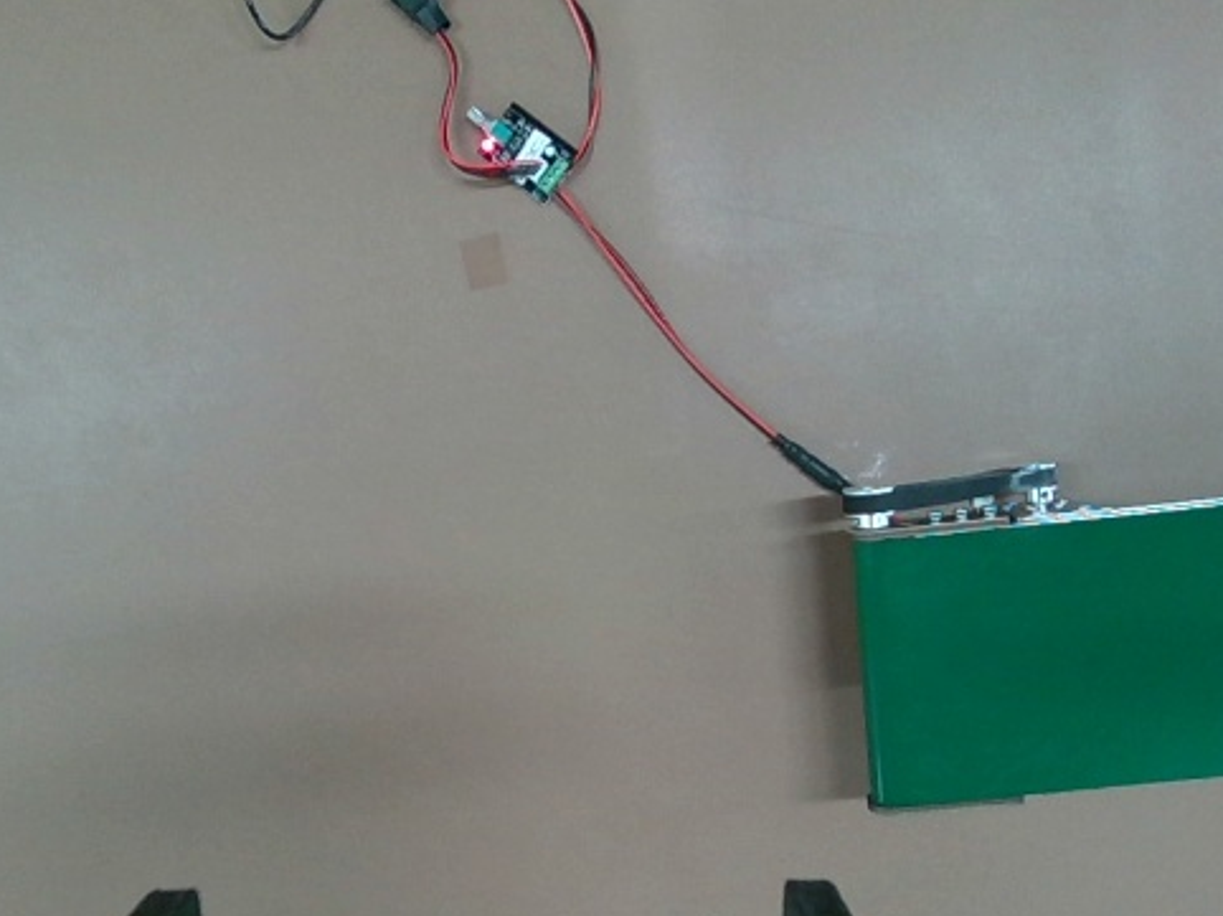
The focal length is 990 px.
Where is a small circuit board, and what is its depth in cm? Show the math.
Location: (516, 138)
Edges: (474, 109), (562, 178)
Apparent size = √((562 - 474)² + (178 - 109)²) = 112 px
Real size ≈ 6.5 cm
Depth = focal length · real size / apparent size = 990 · 6.5 / 112 = 57.5 cm
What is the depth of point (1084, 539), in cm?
51.0
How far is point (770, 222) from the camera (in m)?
0.564
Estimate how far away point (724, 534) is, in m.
0.590
